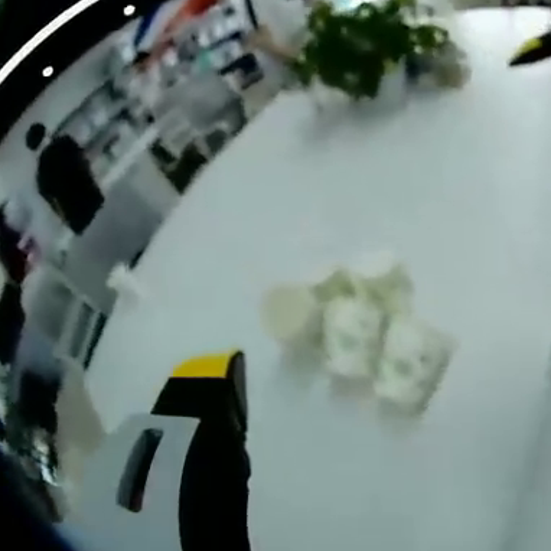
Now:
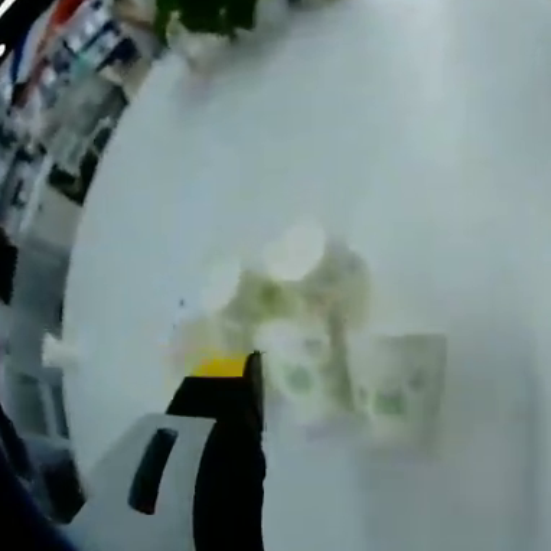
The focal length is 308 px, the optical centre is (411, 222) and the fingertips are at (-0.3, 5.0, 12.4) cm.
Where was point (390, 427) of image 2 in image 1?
[397, 387]
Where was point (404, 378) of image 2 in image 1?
[418, 355]
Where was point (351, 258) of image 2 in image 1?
[405, 279]
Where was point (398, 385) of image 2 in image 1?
[413, 358]
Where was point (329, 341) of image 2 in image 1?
[377, 326]
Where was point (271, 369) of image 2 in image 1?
[328, 333]
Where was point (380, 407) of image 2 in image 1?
[396, 370]
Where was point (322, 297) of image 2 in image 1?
[381, 297]
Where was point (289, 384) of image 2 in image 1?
[340, 344]
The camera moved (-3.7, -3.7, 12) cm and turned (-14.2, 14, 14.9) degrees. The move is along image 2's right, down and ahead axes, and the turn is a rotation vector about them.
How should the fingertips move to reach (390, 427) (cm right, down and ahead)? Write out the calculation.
Same point in image 1: (397, 387)
Lens distortion: too large to triangulate
Depth ≈ 17.2 cm
Right of the camera ≈ -1.5 cm
Down from the camera ≈ 13.7 cm
Offset = (right, down, depth) − fingertips = (-1.5, 13.7, 17.2) − (-0.3, 5.0, 12.4) = (-1.2, 8.7, 4.8) cm
Between the fingers? no
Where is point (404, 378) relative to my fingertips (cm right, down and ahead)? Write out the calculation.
Same point in image 1: (418, 355)
Lens distortion: significant, but it mostly cancels in the depth
Without the rotation = (418, 355) rotated by (14.2, -14, -14.9) degrees = (367, 277)
Disparity in y = 277 − 378 = -101 px
Pixels from centre = 277 − 222 = 55 px
Depth = (focal length × move down − pixels from centre × move ahead) ÷ disparity = (308 × (-3.7) − 55 × 12) ÷ (-101) = (-1139.6 − 660) ÷ (-101) = -1799.6 ÷ (-101) = 17.8 cm
Right of the camera ≈ -0.5 cm
Down from the camera ≈ 9.9 cm
Offset = (right, down, depth) − fingertips = (-0.5, 9.9, 17.8) − (-0.3, 5.0, 12.4) = (-0.2, 4.9, 5.4) cm
Between the fingers? no
